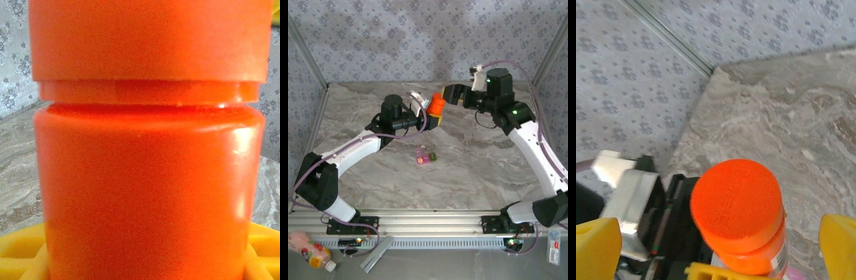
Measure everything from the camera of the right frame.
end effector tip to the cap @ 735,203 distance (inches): 1.6
